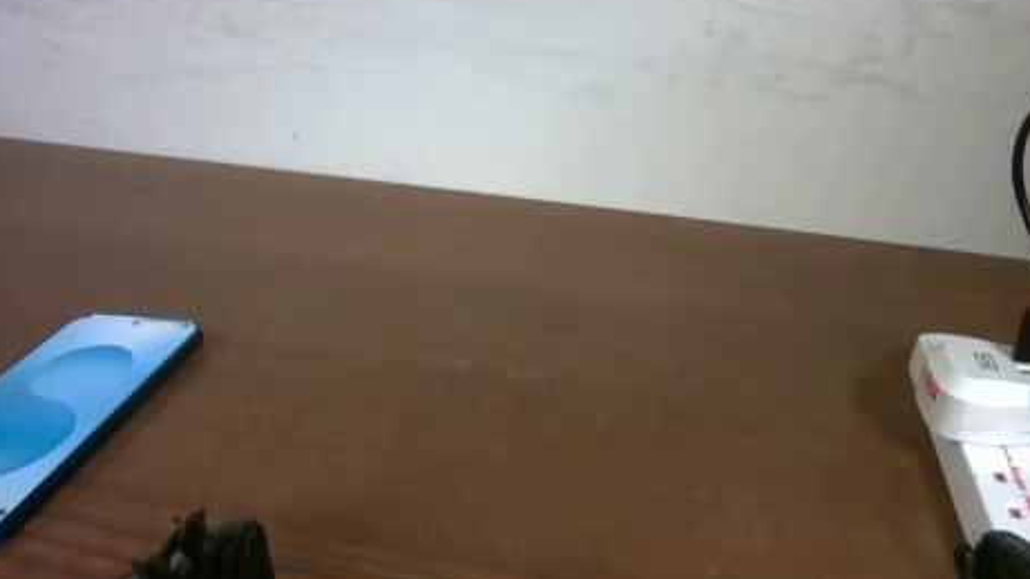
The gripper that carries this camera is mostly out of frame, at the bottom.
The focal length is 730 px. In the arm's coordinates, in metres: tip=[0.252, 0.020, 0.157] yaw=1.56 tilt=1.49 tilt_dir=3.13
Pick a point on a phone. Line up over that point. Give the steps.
Phone: pixel (18, 434)
Where the gripper would land: below the picture
Error right in the picture ≈ -0.270 m
Error up in the picture ≈ 0.187 m
Picture right, in the arm's axes = (cos(yaw), sin(yaw)) = (cos(1.56), sin(1.56)) = (0.011, 1.000)
Picture up, in the arm's axes = (-sin(yaw), cos(yaw)) = (-1.000, 0.011)
Move = error right × picture right + error up × picture up = -0.270 × (0.011, 1.000) + 0.187 × (-1.000, 0.011) = (-0.190, -0.268) m
New position = tip + move = (0.252, 0.020) + (-0.190, -0.268) = (0.062, -0.248) m
Length of the move = √((-0.190)² + (-0.268)²) = 0.329 m
Lined up before the move (within 0.02 m)? 0.329 ≥ 0.02, so no
